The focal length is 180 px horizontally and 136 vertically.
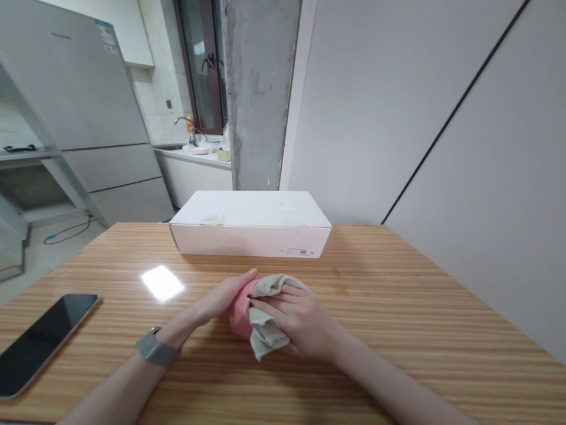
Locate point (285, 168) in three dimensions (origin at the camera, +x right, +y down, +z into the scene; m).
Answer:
(0.006, -0.228, 0.744)

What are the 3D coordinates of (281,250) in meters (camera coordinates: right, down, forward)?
(-0.005, 0.116, 0.440)

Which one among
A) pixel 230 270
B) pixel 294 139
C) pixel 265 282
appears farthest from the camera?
pixel 294 139

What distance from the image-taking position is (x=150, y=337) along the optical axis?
0.202 meters

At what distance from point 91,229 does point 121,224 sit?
1635 millimetres

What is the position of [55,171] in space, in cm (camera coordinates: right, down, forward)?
(-189.1, -45.7, 116.9)

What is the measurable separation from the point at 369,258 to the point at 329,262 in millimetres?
103

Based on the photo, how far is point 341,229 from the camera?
60.6 cm

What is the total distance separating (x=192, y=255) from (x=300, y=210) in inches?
12.09

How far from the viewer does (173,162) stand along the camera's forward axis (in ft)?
4.324

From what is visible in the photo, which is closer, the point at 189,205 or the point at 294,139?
the point at 189,205

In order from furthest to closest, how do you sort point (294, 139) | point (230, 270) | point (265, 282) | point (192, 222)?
point (294, 139) > point (230, 270) > point (192, 222) > point (265, 282)

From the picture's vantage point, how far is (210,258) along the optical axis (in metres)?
0.430

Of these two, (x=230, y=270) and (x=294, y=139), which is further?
(x=294, y=139)

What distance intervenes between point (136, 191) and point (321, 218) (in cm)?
148.7

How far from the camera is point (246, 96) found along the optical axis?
0.591 meters

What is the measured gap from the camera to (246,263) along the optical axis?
16.95 inches

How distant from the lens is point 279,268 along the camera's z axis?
43.2 centimetres

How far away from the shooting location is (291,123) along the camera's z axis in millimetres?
631

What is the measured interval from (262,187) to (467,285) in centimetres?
70.8

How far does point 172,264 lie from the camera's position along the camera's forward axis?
402mm

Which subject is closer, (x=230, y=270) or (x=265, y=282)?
(x=265, y=282)

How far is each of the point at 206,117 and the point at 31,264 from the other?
2319 millimetres
